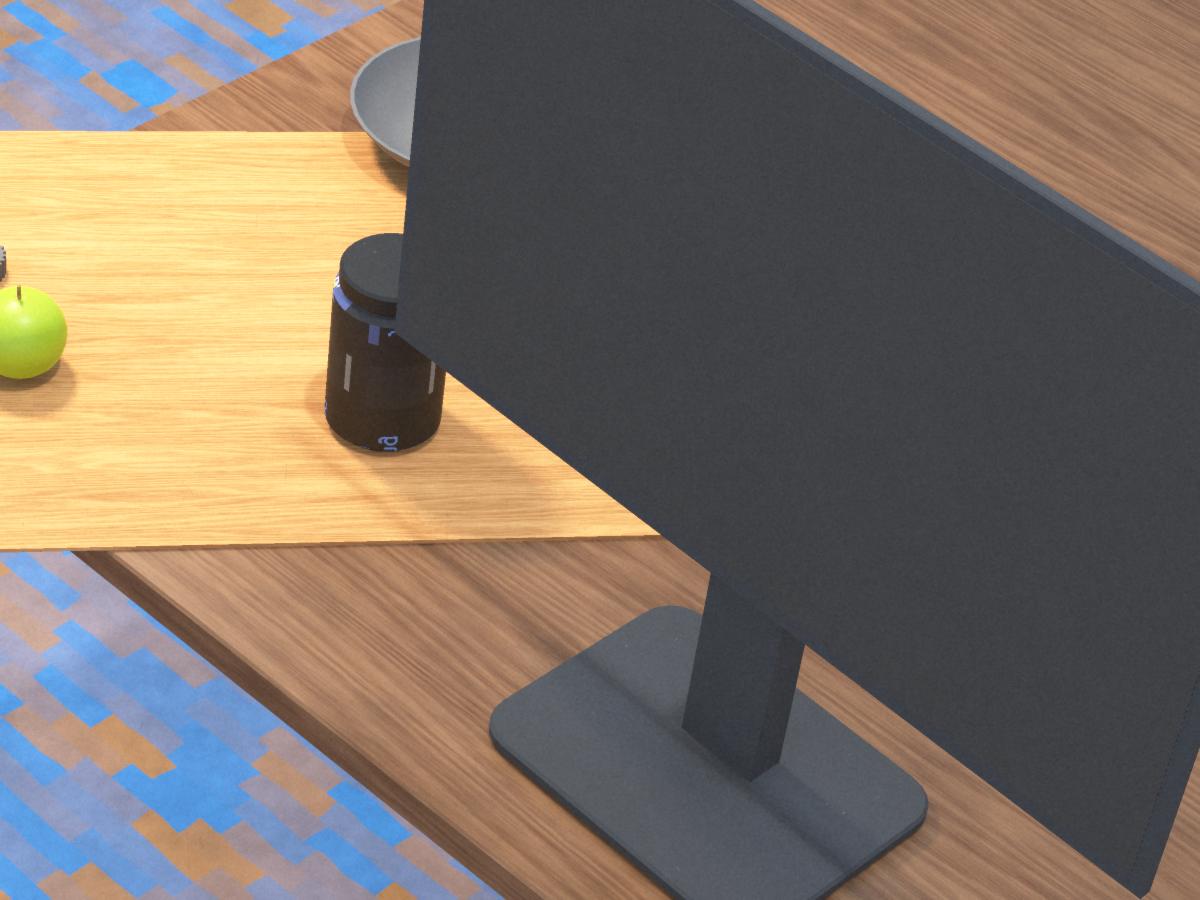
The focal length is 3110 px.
Relative to the camera, the jar at pixel (376, 360) sits at a depth of 1.9 meters.
Measured from the camera, the point at (1181, 302) is 1.4 meters away.
Of the pair the point at (117, 120) and the monitor at pixel (815, 436), the one farther out is the point at (117, 120).
